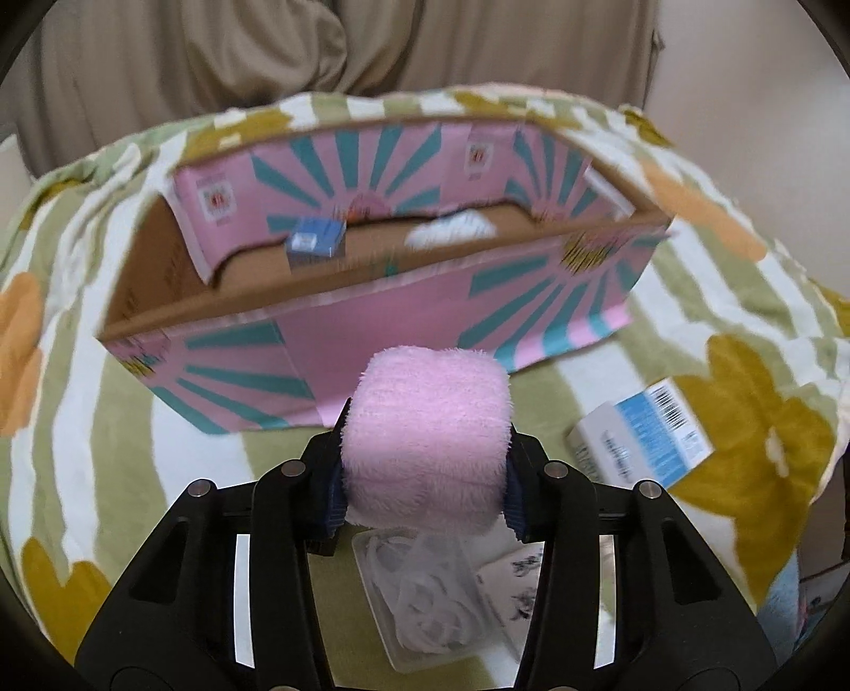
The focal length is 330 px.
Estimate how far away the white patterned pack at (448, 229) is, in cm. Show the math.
Real size ≈ 6.2 cm
Endpoints: (405, 238), (489, 221)
Apparent size = √((489 - 405)² + (238 - 221)²) = 86 px
Distance = focal length × real size / apparent size = 330 × 6.2 / 86 = 23.8 cm
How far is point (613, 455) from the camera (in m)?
0.151
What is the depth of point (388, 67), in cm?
64.5
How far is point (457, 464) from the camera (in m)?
0.086
